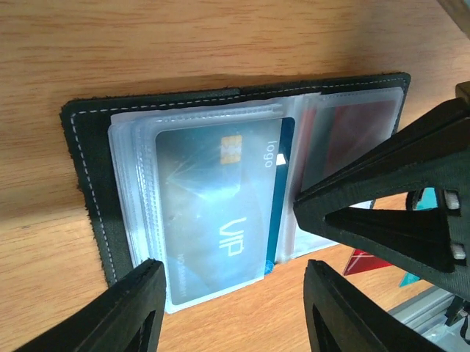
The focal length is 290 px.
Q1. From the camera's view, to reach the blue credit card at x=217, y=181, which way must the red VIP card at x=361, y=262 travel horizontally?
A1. Left.

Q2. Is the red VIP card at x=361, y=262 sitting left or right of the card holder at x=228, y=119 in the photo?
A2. Right.

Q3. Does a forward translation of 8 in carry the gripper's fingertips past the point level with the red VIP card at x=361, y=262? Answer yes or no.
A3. Yes.

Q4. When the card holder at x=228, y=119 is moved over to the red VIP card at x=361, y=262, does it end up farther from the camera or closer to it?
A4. Farther.

